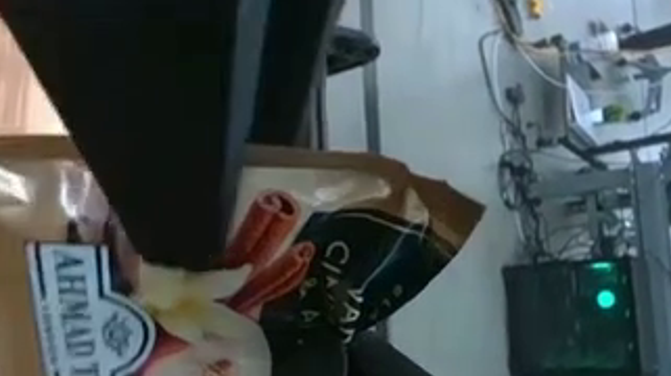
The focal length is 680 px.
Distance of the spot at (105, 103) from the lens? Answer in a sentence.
The camera sees the spot at (105, 103) at a depth of 7.6 centimeters.

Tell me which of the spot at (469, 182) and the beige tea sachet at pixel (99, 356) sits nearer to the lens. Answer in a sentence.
Of the spot at (469, 182) and the beige tea sachet at pixel (99, 356), the camera is closer to the beige tea sachet at pixel (99, 356).

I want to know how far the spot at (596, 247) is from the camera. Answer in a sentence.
The camera sees the spot at (596, 247) at a depth of 285.0 centimeters.

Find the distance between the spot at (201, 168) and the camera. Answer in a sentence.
In this image, the depth of the spot at (201, 168) is roughly 8.4 centimeters.

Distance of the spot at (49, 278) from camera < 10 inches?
yep

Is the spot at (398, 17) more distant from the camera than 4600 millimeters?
nope

